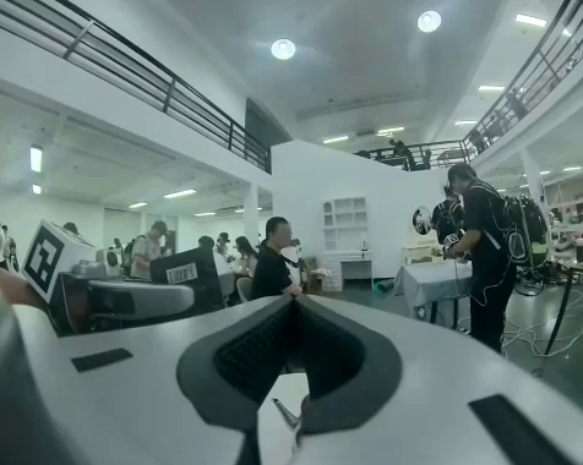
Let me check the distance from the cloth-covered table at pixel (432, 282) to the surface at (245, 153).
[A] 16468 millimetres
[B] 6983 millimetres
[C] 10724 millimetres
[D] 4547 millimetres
[D]
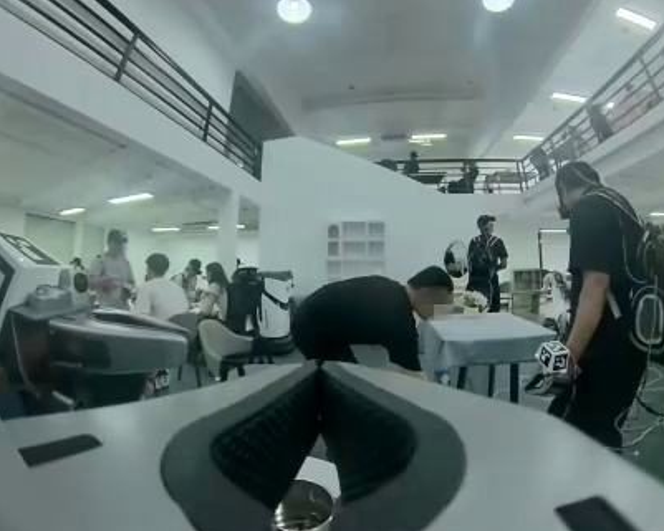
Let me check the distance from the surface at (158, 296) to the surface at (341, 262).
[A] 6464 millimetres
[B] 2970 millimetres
[B]
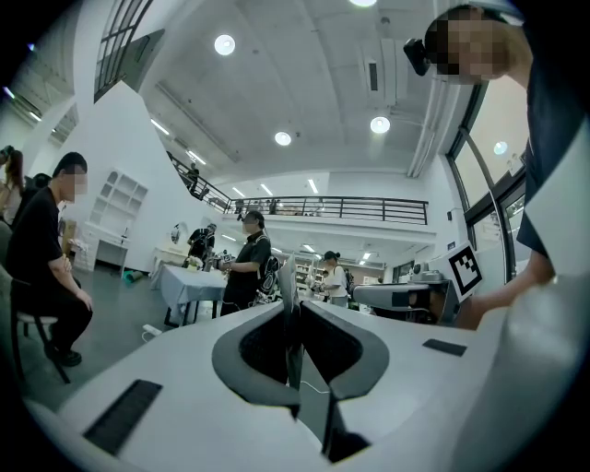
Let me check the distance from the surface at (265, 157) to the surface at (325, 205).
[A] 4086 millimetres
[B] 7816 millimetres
[A]
